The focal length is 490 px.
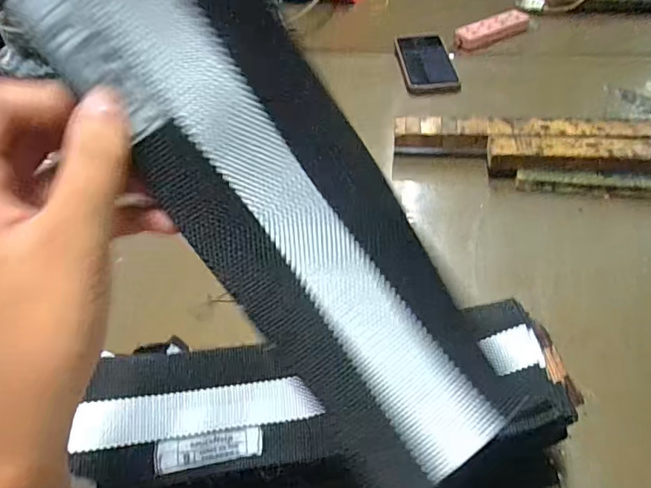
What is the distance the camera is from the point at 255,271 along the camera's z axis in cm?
19.9

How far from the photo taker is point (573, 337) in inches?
17.46

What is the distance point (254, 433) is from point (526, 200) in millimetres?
417

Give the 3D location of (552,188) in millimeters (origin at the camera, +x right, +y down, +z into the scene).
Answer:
(269, -66, 568)

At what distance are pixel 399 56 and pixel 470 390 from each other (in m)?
0.717

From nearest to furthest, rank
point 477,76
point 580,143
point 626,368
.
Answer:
point 626,368 → point 580,143 → point 477,76

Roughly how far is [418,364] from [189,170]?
12.0 cm

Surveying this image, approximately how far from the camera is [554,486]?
1.172ft

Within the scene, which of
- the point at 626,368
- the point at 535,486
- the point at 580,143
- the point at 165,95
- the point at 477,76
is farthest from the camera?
the point at 477,76

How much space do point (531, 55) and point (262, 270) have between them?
91.6 cm

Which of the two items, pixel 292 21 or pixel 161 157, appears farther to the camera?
pixel 292 21

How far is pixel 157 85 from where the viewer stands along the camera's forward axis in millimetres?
181

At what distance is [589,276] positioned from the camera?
0.491 meters

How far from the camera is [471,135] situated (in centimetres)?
59.9

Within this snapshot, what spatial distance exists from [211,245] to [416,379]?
0.326ft

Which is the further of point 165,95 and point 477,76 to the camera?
point 477,76

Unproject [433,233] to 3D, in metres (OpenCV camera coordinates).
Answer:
(0.120, -0.012, 0.542)

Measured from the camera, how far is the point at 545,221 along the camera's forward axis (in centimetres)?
54.4

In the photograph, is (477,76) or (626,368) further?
(477,76)

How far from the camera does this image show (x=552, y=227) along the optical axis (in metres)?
0.537

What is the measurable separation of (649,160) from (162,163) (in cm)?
56.7

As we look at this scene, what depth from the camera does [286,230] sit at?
0.200 meters

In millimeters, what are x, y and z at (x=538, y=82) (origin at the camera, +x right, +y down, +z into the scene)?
(365, -276, 820)
